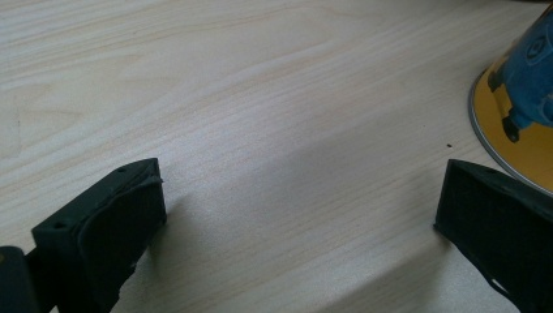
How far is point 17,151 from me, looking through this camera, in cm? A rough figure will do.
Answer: Roughly 11 centimeters.
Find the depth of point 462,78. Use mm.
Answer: About 124 millimeters from the camera.
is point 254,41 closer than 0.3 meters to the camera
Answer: Yes
